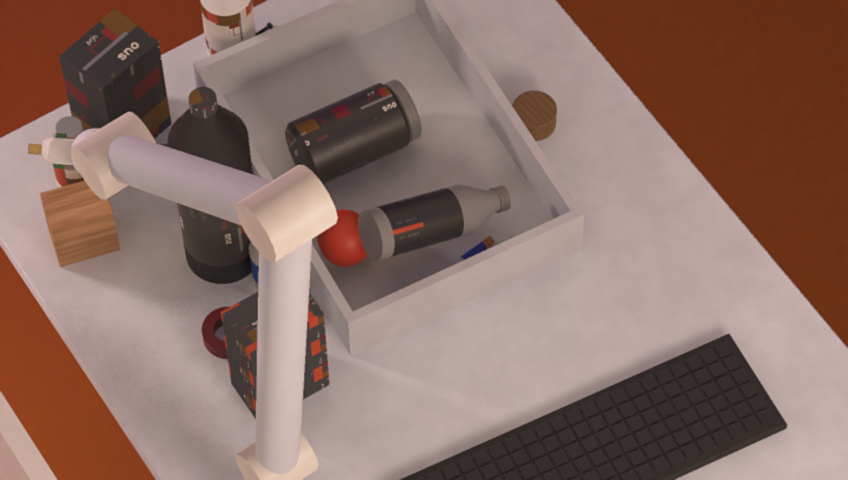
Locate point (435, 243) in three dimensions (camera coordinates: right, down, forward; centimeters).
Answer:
(1.3, 0.4, 306.8)

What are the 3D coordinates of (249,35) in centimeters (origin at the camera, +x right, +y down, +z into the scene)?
(-20.8, -24.4, 322.7)

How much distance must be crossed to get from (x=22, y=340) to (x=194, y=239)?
87.9cm

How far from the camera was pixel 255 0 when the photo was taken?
4.161 m

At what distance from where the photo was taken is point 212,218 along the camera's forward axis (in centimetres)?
298.7

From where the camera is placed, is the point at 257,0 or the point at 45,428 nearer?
the point at 45,428

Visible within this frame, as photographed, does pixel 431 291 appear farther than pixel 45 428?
No

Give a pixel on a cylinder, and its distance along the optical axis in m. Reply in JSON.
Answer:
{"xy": [537, 113], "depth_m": 3.191}

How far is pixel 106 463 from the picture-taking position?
374.5cm

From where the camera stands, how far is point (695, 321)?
3.077 meters

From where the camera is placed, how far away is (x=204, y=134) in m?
2.886

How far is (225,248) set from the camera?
304.3 centimetres

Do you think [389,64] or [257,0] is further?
[257,0]

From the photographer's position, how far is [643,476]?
2.955 meters

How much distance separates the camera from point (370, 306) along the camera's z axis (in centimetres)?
300.4

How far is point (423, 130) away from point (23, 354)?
35.10 inches

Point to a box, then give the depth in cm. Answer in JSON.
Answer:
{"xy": [116, 75], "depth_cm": 305.7}

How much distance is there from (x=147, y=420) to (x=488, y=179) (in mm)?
497

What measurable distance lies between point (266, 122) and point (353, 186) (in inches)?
5.47
